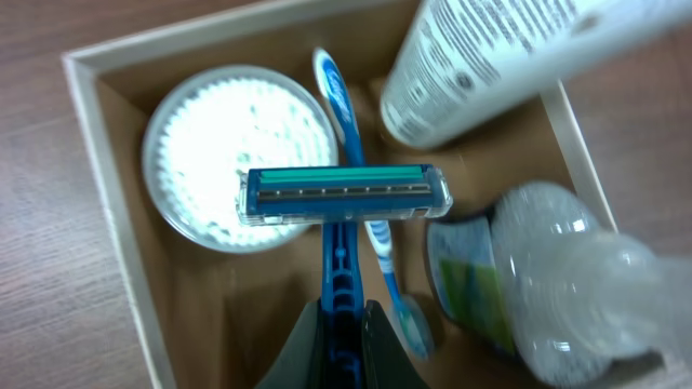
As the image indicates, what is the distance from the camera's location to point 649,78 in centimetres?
27.1

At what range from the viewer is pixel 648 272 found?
0.329ft

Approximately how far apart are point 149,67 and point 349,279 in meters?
0.129

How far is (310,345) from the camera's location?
0.068 meters

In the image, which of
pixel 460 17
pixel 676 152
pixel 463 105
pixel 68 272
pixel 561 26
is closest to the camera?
pixel 561 26

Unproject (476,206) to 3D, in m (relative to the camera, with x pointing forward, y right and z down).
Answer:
(0.242, 0.090, 0.008)

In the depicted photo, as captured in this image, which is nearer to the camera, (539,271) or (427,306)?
(539,271)

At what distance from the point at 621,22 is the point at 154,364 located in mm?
172

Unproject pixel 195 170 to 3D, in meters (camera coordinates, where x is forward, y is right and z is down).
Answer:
(0.154, -0.067, -0.011)

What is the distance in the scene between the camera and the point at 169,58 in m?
0.148

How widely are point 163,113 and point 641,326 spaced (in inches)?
7.31

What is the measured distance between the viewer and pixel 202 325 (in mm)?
175

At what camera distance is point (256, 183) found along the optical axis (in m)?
0.083

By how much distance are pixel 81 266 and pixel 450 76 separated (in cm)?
24.0

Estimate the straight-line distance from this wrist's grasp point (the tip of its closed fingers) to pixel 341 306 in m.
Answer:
0.010

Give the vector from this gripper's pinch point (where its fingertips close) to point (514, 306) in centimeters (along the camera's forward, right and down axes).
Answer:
(4.2, 6.7, 1.0)

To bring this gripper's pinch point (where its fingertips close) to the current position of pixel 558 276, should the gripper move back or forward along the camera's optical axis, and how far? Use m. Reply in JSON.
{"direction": "forward", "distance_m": 0.022}

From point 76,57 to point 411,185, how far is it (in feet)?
0.440

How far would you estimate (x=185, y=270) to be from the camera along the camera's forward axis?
177 mm

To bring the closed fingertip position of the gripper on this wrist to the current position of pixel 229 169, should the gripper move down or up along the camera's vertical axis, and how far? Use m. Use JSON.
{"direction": "up", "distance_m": 0.045}

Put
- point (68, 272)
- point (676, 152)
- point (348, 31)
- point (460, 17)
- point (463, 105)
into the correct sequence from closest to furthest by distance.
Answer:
point (460, 17) < point (463, 105) < point (348, 31) < point (68, 272) < point (676, 152)

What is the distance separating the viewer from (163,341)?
0.423 feet

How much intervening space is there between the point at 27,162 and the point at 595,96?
15.74 inches

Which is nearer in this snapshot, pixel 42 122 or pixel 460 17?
pixel 460 17

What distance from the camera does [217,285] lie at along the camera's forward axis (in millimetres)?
219

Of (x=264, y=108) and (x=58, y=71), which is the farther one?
(x=58, y=71)

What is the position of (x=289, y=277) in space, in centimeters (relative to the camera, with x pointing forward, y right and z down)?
(22.8, -3.7, 5.3)
